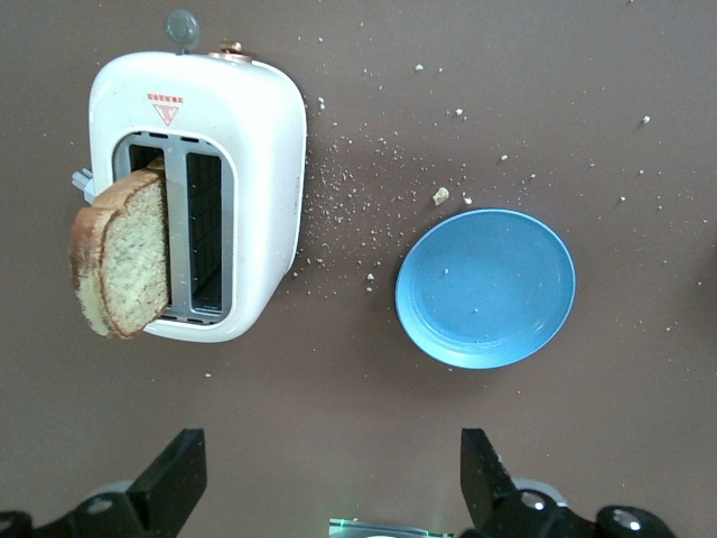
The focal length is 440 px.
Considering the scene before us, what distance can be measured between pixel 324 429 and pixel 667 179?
1.676ft

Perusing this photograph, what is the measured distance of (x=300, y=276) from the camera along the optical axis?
0.511m

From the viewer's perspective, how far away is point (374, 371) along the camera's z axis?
1.840ft

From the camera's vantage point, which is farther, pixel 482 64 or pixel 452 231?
pixel 452 231

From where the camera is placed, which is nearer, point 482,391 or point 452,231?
point 452,231

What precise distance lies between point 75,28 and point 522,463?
0.742 metres

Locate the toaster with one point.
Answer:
(262, 135)

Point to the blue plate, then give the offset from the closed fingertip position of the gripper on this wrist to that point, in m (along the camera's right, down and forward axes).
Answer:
(486, 289), offset (0.154, -0.044, 0.337)

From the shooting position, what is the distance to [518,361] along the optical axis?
545mm

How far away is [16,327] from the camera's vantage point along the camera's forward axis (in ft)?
1.832

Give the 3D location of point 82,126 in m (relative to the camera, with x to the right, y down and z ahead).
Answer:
(-0.294, -0.155, 0.452)

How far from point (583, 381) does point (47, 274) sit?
2.237 feet

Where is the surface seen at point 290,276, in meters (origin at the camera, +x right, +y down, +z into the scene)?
(-0.084, 0.003, 0.512)

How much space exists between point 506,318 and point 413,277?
4.92 inches

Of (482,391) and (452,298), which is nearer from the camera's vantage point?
(452,298)

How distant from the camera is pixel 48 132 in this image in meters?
0.456

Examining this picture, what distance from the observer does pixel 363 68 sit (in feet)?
1.376

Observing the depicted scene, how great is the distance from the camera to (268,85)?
13.21 inches

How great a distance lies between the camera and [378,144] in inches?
17.61
